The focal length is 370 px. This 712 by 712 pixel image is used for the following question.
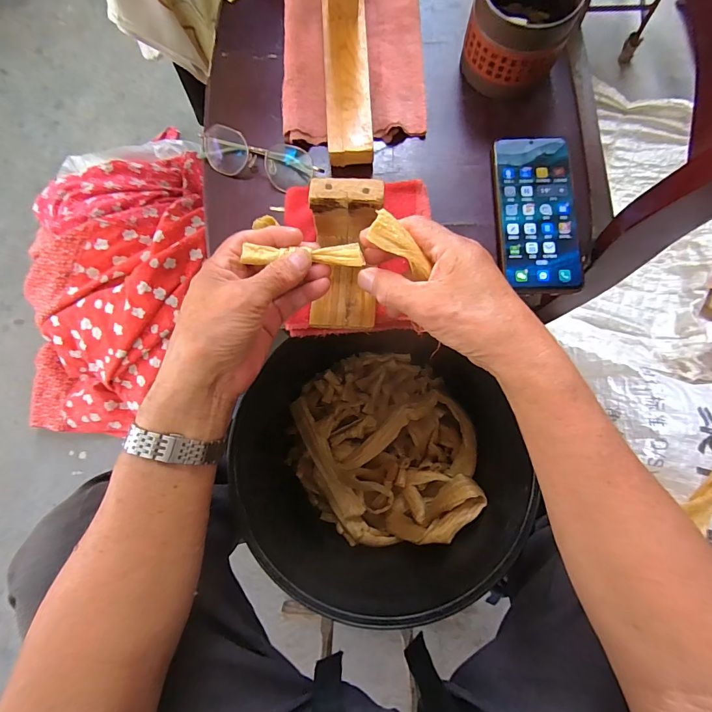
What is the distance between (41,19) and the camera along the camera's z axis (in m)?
1.001

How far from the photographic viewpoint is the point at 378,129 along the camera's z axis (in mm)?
393

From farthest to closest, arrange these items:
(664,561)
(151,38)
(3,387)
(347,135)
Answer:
(3,387), (151,38), (347,135), (664,561)

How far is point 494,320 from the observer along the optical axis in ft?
0.765

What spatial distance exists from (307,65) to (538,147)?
26.0 centimetres

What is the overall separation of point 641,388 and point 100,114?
1.320 meters

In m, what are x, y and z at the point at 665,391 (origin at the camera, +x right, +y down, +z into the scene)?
(0.419, 0.048, 0.507)

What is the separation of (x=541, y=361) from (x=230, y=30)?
507 millimetres

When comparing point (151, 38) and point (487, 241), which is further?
point (151, 38)

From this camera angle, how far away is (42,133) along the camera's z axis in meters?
0.934

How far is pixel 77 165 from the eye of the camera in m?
0.727

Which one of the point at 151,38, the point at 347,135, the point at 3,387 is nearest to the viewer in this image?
the point at 347,135

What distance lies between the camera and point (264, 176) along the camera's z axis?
38.9 centimetres

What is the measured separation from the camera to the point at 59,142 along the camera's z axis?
0.936 meters

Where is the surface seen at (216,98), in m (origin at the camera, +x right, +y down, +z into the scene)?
(-0.153, -0.282, 0.410)

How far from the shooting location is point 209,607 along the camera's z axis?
328 mm

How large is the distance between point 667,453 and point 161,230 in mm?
816

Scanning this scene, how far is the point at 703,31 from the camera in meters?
0.279

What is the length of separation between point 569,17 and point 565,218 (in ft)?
0.577

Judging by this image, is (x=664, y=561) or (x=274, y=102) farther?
(x=274, y=102)

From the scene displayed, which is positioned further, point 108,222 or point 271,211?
point 108,222

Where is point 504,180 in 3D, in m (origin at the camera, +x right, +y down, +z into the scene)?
(0.149, -0.177, 0.378)

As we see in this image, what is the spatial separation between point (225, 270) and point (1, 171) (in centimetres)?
104.6
